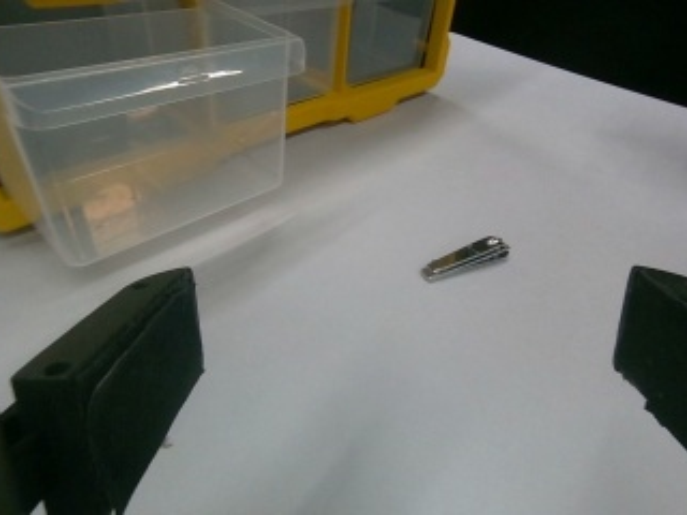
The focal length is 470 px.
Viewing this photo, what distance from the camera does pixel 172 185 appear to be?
0.683 ft

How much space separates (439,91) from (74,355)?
1.523ft

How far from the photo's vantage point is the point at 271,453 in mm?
169

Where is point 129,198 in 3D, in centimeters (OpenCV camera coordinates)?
(-9.0, -2.5, 19.8)

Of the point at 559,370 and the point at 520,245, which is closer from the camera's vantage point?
the point at 559,370

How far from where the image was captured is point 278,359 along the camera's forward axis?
200mm

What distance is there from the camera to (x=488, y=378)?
204 mm

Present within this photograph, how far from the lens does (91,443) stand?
0.061 metres

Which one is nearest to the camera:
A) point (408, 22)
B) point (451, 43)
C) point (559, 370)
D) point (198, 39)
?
point (559, 370)

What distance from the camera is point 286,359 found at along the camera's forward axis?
0.659ft

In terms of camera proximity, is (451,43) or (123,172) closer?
(123,172)

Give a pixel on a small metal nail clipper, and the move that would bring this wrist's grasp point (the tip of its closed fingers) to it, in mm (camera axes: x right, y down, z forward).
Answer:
[464, 258], offset (54, -7, 144)

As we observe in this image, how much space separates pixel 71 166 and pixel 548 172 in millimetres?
323

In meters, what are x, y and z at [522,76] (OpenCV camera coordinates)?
(0.210, -0.212, 0.536)

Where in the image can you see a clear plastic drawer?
(138, 138)

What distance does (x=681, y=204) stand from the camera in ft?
1.128

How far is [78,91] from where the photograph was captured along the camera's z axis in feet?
0.501

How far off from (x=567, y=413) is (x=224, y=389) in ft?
0.473

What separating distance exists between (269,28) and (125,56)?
0.075 meters
